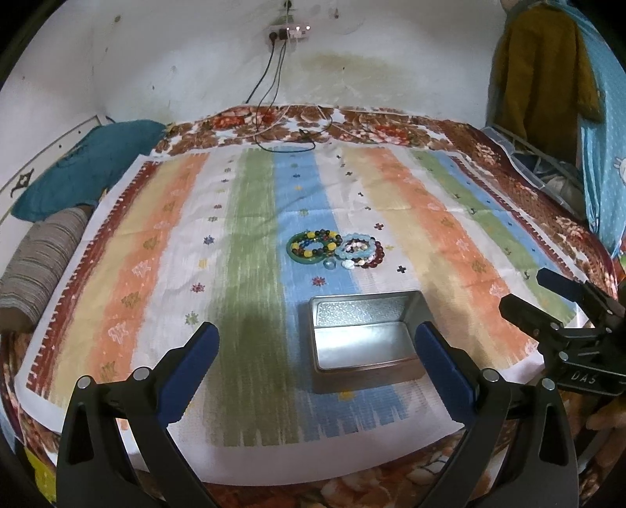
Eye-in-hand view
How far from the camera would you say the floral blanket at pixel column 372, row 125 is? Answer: 90.3 cm
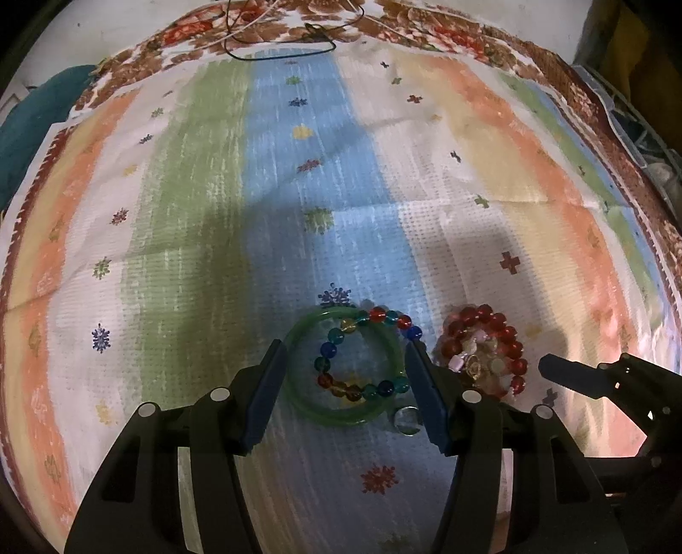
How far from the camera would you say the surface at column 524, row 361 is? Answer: 15.3 cm
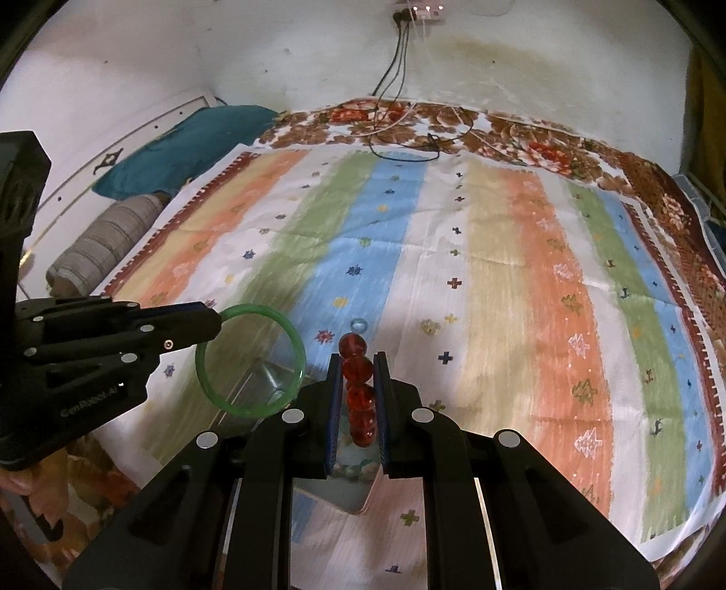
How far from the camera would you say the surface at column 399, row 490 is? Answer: 20.5 cm
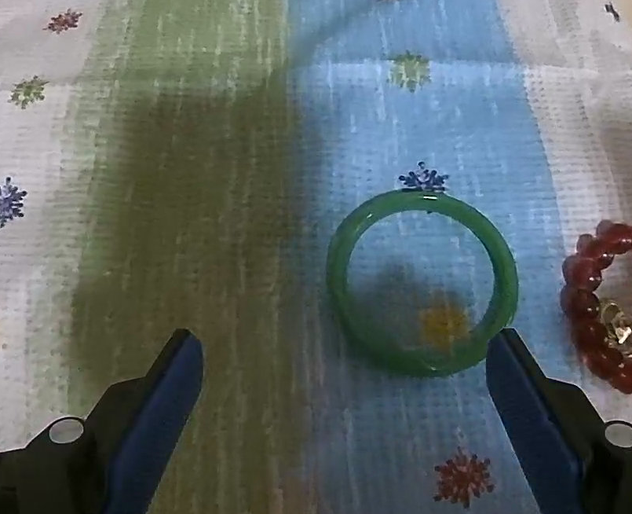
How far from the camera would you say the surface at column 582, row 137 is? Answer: 20.2 cm
